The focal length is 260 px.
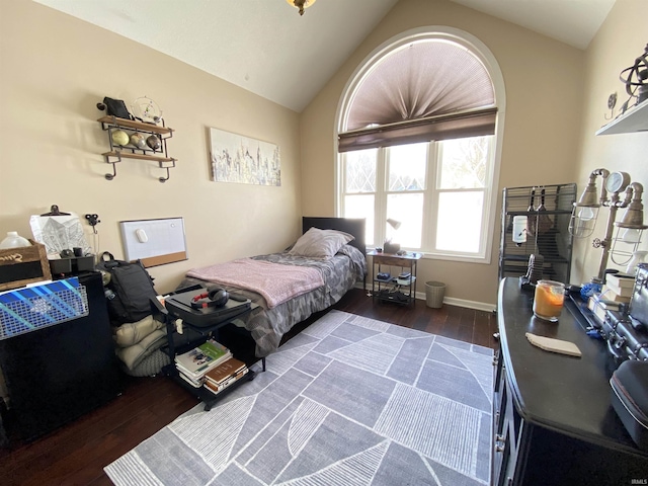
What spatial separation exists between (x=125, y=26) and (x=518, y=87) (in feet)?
11.6

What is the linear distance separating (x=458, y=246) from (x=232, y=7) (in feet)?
10.9

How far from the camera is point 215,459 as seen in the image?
1.33 metres

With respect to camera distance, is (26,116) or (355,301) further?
(355,301)

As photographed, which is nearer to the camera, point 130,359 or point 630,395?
point 630,395

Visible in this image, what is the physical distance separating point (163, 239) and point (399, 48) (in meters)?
3.47

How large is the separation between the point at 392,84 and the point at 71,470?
432 cm

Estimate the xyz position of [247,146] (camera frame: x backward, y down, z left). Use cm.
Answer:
(-314, -119, 94)

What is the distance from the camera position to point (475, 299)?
3.04 m

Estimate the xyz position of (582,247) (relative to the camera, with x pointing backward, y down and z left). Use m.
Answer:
(-1.98, 0.04, -2.01)

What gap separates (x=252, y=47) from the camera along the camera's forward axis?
2.62m

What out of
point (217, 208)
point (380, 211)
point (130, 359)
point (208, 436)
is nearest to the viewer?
point (208, 436)

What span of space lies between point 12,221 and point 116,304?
79 cm

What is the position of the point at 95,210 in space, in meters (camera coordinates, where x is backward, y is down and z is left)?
(-2.00, -0.26, 1.79)

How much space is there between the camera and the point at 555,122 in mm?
2414

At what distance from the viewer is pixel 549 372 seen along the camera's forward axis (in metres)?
0.72

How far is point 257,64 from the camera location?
282 cm

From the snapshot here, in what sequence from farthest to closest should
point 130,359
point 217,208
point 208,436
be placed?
point 217,208 → point 130,359 → point 208,436

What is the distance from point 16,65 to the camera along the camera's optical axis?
5.31ft

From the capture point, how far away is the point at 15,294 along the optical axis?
134 cm

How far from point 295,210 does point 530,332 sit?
135 inches

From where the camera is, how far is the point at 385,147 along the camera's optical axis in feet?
11.2

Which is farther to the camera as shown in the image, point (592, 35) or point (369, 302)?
point (369, 302)
